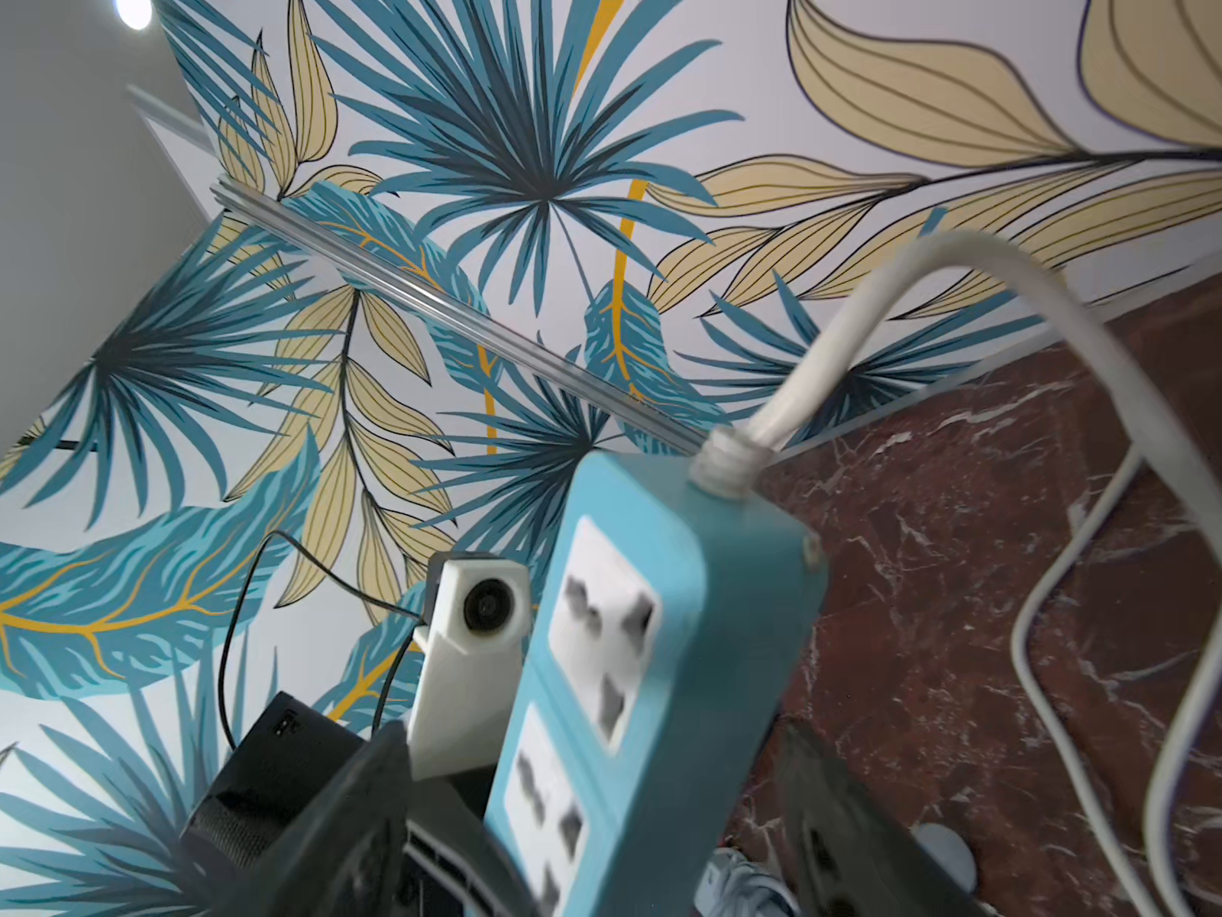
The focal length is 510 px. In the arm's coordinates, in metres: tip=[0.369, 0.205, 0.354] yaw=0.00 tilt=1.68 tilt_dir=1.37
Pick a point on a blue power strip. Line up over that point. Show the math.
Blue power strip: at (686, 581)
Spot straight below the gripper: (613, 754)
Gap right in the image ≈ 0.036 m
Gap up in the image ≈ -0.006 m (measured parallel to the ground, though from here the point appears above the landing spot)
Image right, in the arm's axes = (cos(yaw), sin(yaw)) = (cos(0.00), sin(0.00)) = (1.000, 0.000)
Image up, in the arm's axes = (-sin(yaw), cos(yaw)) = (0.000, 1.000)
Move = gap right · image right + gap up · image up = 0.036 · (1.000, 0.000) + (-0.006) · (0.000, 1.000) = (0.036, -0.006) m
Goal = tip + move = (0.369, 0.205) + (0.036, -0.006) = (0.405, 0.199) m
Length of the move = √(0.036² + (-0.006)²) = 0.036 m
Lined up before moving (within 0.02 m)? 0.036 ≥ 0.02, so no
